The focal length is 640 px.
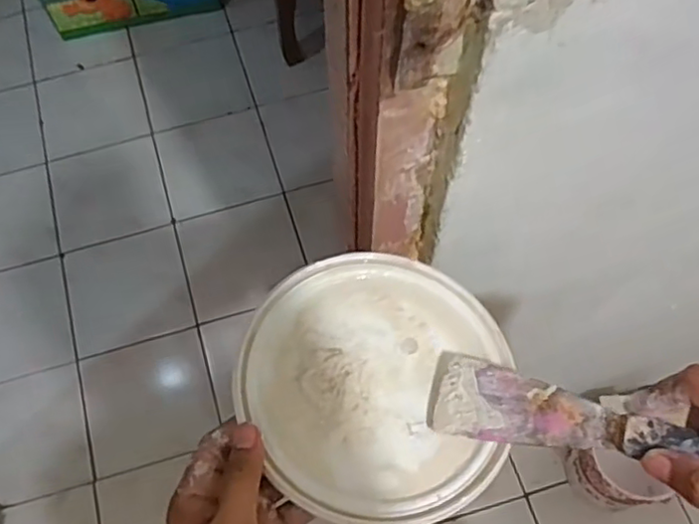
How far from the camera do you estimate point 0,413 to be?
1495mm

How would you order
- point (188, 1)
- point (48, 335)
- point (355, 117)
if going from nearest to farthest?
point (355, 117) → point (48, 335) → point (188, 1)

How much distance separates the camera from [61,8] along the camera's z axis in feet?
6.448

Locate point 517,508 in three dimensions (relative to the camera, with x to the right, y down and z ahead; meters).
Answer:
(0.363, 0.534, 1.358)

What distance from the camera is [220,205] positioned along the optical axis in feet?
5.729

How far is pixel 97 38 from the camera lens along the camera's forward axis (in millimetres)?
2087

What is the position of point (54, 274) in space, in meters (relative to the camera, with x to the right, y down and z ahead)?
(-0.771, 0.035, 1.622)

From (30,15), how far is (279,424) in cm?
220.9

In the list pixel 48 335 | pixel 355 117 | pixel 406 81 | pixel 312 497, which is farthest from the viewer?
pixel 48 335

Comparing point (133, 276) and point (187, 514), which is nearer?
point (187, 514)

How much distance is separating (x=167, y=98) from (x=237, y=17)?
0.373m

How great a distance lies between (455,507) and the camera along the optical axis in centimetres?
37.5

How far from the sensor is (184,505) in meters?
0.355

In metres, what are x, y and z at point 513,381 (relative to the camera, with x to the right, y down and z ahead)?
(0.099, 0.073, 0.388)

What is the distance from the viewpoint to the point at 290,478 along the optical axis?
0.373 metres

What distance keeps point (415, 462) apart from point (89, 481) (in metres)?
1.274

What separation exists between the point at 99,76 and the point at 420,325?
6.121 feet

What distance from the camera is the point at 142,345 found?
158.6cm

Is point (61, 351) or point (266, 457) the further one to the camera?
point (61, 351)

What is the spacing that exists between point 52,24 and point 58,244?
2.778ft

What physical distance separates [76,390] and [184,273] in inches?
15.64

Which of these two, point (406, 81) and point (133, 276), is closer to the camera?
point (406, 81)

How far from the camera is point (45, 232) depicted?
1692 millimetres
